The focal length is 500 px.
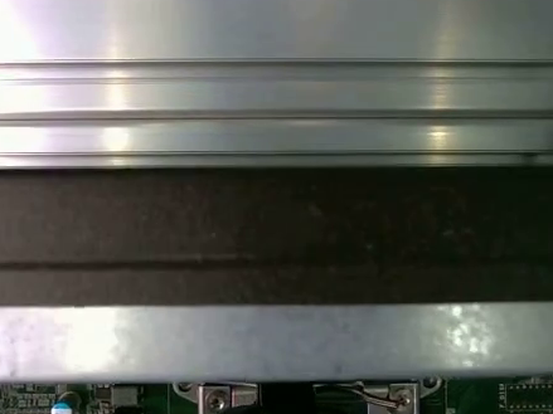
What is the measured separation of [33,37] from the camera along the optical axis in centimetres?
20.9

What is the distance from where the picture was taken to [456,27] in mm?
215

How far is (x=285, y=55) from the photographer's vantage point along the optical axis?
0.708 ft

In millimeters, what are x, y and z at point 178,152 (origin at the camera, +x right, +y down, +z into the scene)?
(-43, -24, 216)

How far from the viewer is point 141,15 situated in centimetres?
20.9

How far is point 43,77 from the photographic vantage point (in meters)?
0.21

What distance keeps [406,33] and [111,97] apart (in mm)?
132

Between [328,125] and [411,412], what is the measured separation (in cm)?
12.0

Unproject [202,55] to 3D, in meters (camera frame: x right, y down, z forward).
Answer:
(-0.033, -0.066, 0.215)

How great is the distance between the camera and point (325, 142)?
21.9 cm

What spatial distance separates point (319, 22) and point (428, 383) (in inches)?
6.09

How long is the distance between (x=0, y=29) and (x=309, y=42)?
0.13 meters

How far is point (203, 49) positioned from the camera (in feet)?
0.70

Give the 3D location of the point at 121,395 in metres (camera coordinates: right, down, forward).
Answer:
(-0.058, 0.070, 0.184)

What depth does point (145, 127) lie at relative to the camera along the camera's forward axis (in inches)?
8.52

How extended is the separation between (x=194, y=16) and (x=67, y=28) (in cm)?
5.6

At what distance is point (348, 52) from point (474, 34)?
55 millimetres

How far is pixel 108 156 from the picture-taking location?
21.6cm
